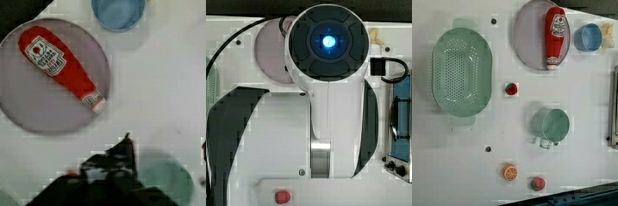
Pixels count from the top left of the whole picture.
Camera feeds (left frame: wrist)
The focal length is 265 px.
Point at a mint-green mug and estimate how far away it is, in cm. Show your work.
Position in the image: (166, 177)
Edge pixels: (139, 158), (193, 191)
Apparent size = √((193 − 139)² + (191 − 158)²) = 63 px
True size ≈ 14.0 cm
Depth = focal length × true size / apparent size = 265 × 14.0 / 63 = 58.9 cm
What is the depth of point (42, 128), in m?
0.58
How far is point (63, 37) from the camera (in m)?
0.57
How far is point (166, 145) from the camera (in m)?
0.59
